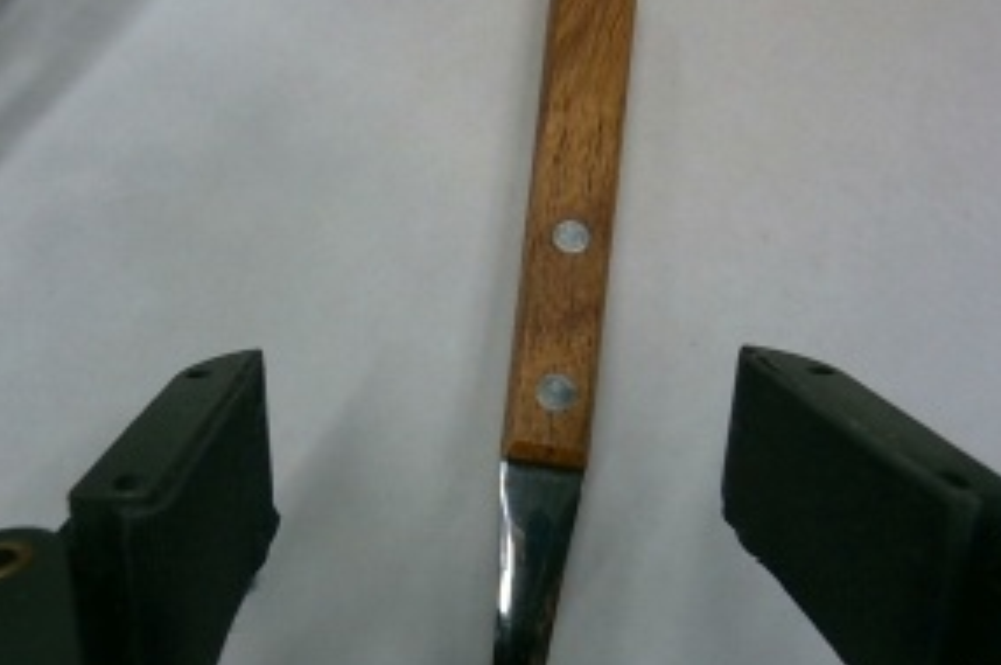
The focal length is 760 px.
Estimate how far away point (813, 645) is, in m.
0.117
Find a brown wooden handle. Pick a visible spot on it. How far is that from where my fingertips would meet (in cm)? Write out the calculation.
Where the fingertips would meet: at (502, 397), depth ≈ 11.4 cm
Brown wooden handle: at (589, 29), depth ≈ 13.9 cm
Ahead = object depth - fingertip depth = 13.9 - 11.4 = 2.5 cm
Right of the fingertips ≈ 1.8 cm
Down from the fingertips ≈ -6.6 cm
Distance = √(ahead² + right² + down²) = √(2.5² + 1.8² + (-6.6)²) = 7.3 cm
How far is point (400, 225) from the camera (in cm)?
13.7
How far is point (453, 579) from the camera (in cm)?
11.9
